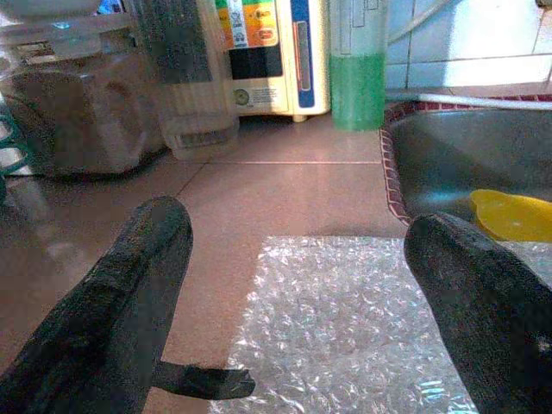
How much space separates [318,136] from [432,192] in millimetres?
211

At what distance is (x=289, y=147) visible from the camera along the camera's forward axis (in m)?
0.383

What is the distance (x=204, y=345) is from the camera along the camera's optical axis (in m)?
0.177

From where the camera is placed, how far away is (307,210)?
277 mm

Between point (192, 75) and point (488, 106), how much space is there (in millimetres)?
374

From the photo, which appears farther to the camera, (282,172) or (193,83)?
(193,83)

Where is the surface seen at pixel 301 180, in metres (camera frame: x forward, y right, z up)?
(0.319, 0.020, 0.024)

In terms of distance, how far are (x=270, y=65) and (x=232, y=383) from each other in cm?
33.6

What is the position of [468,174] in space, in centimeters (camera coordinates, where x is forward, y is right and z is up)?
(49.3, 26.9, 4.6)

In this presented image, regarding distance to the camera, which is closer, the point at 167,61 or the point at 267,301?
the point at 267,301

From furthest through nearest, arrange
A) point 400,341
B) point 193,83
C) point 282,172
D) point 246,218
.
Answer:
point 193,83 > point 282,172 > point 246,218 > point 400,341

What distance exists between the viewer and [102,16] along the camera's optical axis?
30.9 centimetres

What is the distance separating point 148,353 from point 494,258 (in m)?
0.074

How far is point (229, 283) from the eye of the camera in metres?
0.216

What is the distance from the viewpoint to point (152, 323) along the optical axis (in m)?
0.073

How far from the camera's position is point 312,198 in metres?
0.291

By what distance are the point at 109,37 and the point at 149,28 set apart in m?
0.043

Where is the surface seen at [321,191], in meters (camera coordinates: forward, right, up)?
(0.299, 0.036, 0.014)

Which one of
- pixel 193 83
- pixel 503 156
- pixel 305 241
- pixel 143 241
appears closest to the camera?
pixel 143 241

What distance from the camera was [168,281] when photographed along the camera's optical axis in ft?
0.272

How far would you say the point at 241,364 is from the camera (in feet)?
0.507

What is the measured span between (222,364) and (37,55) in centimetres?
30.3
